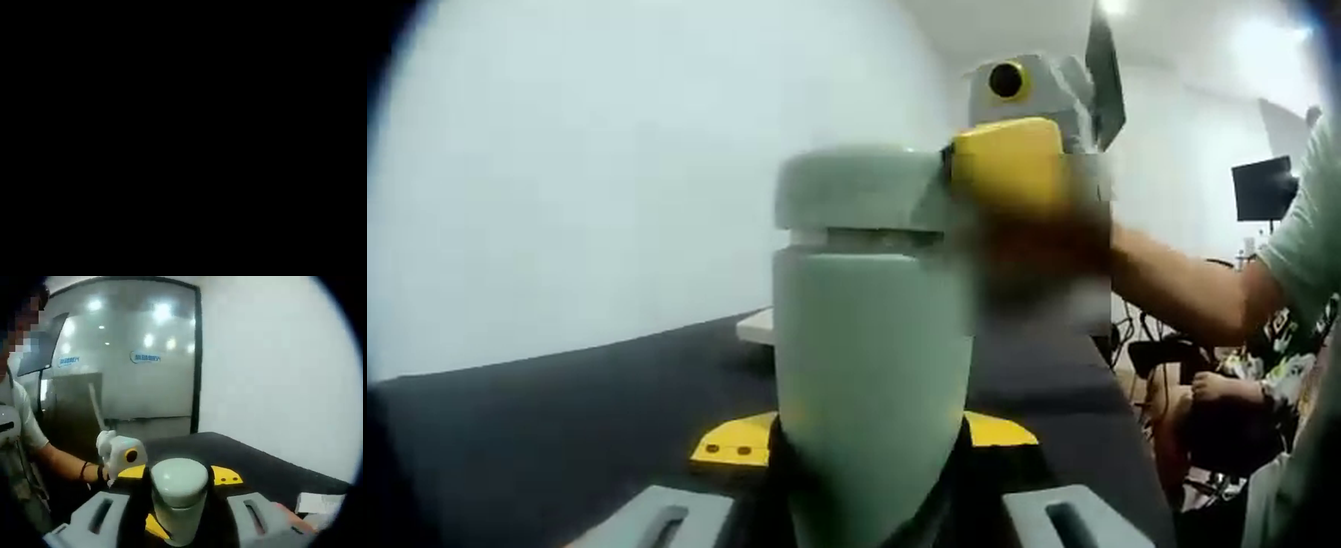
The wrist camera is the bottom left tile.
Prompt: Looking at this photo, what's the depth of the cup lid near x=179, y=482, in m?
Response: 0.081 meters.

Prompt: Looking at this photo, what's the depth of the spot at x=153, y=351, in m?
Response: 0.816 meters.

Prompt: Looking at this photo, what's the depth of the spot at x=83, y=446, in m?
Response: 0.692 meters.

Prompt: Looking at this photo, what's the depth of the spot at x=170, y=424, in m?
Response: 0.976 meters.

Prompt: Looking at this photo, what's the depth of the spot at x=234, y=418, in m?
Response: 0.666 meters.

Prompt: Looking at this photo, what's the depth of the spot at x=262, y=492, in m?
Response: 0.218 meters.

